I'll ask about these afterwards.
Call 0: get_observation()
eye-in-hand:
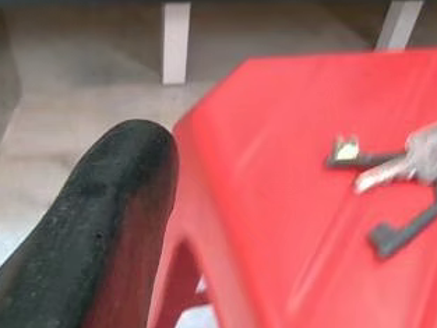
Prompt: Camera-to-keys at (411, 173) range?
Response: 264mm

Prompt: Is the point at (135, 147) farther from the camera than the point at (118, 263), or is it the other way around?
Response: the point at (135, 147)

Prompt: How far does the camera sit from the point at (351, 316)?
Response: 216mm

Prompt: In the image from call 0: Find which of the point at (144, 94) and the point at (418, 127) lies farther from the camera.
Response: the point at (144, 94)

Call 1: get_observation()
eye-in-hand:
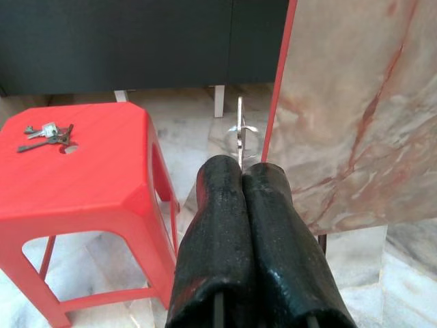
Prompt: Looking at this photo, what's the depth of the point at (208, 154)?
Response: 1143mm

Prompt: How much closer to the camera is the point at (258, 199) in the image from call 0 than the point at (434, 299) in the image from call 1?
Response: 536mm

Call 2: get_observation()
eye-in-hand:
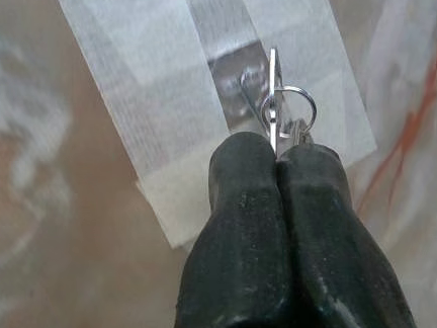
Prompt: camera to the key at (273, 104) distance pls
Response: 147mm

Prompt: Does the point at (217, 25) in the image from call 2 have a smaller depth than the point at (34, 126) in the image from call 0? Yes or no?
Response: yes

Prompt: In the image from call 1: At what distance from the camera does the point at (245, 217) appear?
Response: 67mm

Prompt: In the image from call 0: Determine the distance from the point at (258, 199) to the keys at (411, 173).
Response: 75mm

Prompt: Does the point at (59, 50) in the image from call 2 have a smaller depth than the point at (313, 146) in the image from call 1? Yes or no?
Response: yes

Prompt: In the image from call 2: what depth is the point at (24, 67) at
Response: 112mm

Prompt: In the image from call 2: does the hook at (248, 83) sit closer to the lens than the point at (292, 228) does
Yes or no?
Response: no

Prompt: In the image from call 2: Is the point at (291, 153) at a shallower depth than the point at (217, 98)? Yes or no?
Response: yes

